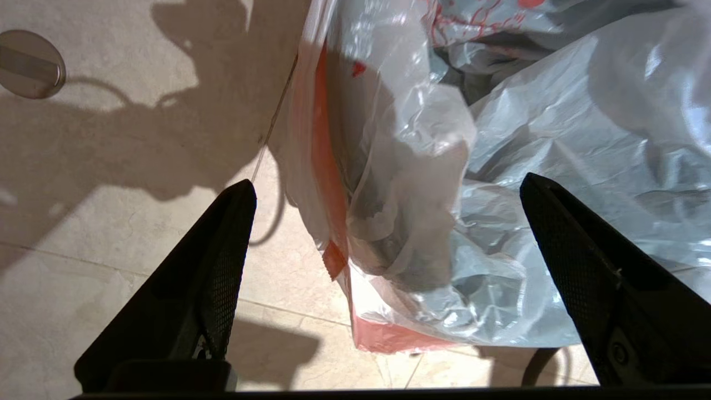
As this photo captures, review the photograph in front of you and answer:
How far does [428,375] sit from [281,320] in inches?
9.85

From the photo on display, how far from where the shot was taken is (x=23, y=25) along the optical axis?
12.73 inches

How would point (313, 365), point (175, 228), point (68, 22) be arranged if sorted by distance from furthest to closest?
point (313, 365) → point (175, 228) → point (68, 22)

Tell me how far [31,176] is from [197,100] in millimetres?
180

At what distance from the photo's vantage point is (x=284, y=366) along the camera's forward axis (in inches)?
19.52

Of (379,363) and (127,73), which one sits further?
(379,363)

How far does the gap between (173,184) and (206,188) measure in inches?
1.34

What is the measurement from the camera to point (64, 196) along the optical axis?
0.371 metres

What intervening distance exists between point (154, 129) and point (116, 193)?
3.18 inches

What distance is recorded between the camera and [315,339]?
49.3 centimetres

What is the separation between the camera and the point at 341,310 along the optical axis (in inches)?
19.34

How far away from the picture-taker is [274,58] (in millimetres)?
372

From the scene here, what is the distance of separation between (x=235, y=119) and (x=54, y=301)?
0.290 metres

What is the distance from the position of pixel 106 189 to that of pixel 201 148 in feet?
0.353

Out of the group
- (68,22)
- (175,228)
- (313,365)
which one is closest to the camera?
(68,22)

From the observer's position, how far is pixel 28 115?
0.344 metres

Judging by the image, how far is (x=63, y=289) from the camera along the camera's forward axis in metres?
0.402

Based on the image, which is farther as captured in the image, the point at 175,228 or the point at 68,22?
the point at 175,228

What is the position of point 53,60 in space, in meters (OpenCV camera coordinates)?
(-0.279, -0.132, 0.335)

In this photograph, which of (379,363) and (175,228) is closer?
(175,228)

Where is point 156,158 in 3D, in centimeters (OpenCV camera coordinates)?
(-20.7, -4.7, 37.7)

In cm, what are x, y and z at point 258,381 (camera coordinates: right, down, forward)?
(-13.2, 24.4, 49.4)

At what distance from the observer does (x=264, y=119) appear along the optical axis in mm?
387
